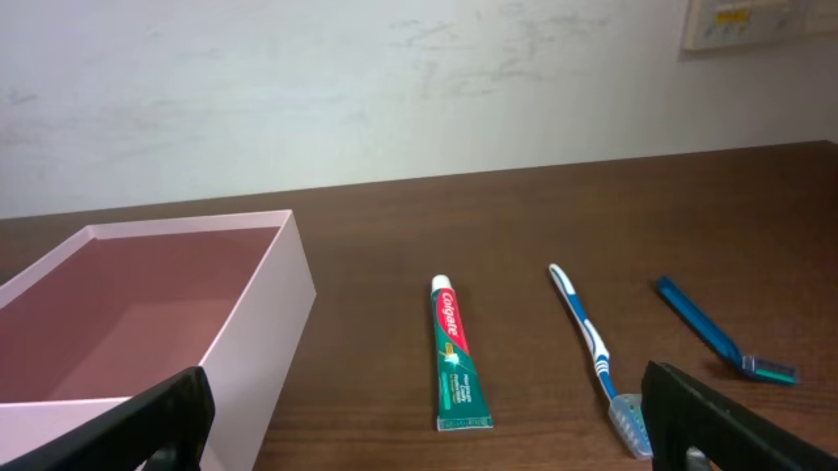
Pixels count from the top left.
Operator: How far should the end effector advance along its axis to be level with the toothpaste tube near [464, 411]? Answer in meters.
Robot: 0.126 m
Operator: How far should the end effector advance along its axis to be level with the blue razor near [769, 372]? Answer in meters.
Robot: 0.138 m
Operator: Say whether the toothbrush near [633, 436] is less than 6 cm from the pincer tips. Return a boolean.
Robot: true
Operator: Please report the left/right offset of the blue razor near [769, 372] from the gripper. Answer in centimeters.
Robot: right 22.6 cm
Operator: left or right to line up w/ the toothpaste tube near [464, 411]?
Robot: right
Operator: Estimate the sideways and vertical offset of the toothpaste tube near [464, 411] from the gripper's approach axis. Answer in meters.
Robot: right 0.030 m, then down 0.143 m
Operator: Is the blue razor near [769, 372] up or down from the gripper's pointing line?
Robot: down
